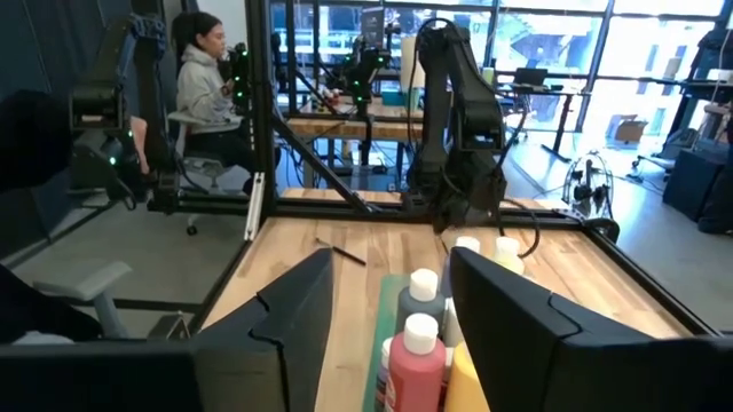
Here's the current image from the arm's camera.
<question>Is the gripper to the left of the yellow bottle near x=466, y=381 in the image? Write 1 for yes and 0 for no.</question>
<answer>1</answer>
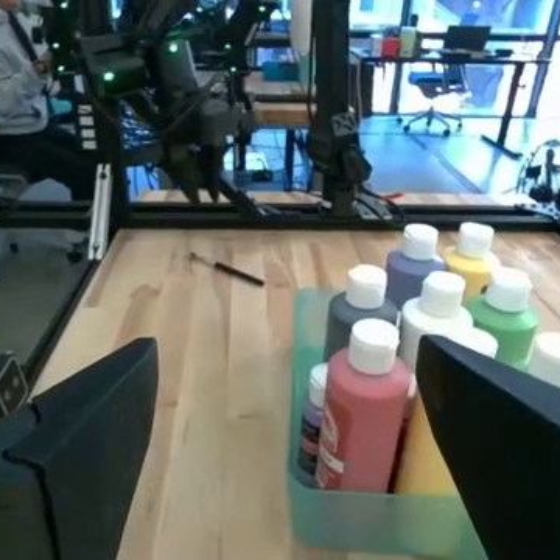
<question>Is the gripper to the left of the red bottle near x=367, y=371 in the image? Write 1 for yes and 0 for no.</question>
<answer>1</answer>
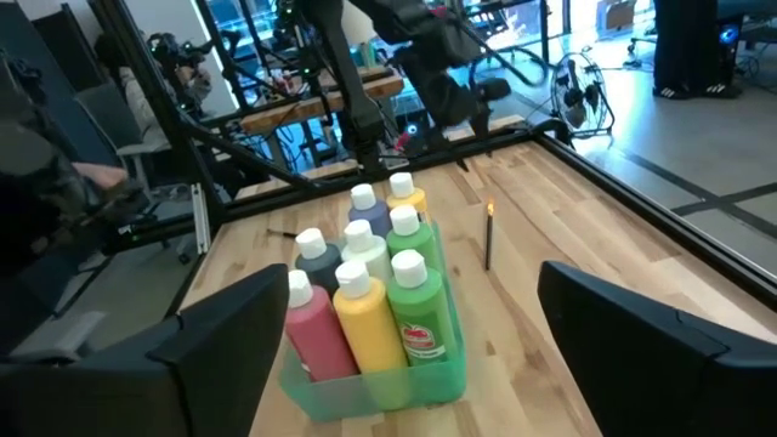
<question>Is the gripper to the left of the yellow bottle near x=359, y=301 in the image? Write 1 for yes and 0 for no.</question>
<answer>0</answer>
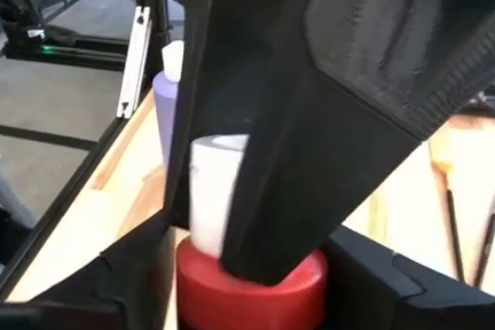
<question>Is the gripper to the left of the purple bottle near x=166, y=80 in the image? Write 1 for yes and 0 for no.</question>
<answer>0</answer>
